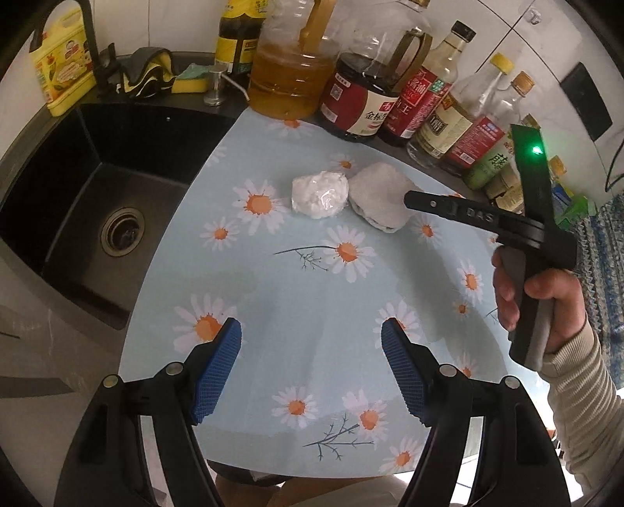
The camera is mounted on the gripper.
Measure the surface at (x=330, y=136) to the surface at (x=252, y=353), straight line. Use millimetres. Tell me briefly. About 303 mm apart.
Which is nearest the camera out of the surface at (x=201, y=364) and the surface at (x=375, y=181)? Tell me briefly. The surface at (x=201, y=364), by the look of it.
For this photo, is the surface at (x=252, y=353) or the surface at (x=438, y=339) closer to the camera? Tell me briefly. Going with the surface at (x=252, y=353).
Depth estimate for the surface at (x=300, y=231), please. Use millimetres. Tell me briefly. 249 mm from the camera.
The surface at (x=309, y=314) to the surface at (x=300, y=231), how far, in millimetres? Tell me briefly. My estimate is 86 mm.
Is the surface at (x=330, y=136) less than 200 mm from the camera? Return a boolean. false
For this image, determine the depth of the surface at (x=309, y=314). Use millimetres. Tell me briefly. About 220 mm.
